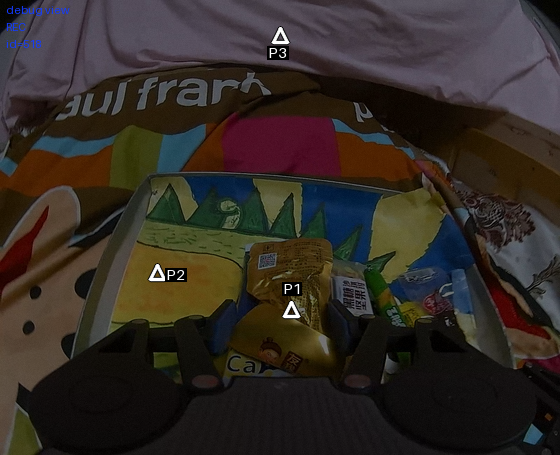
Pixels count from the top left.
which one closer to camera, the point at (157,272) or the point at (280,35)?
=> the point at (157,272)
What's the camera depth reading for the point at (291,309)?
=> ~14.3 cm
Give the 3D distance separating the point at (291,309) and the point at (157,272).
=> ~13.3 cm
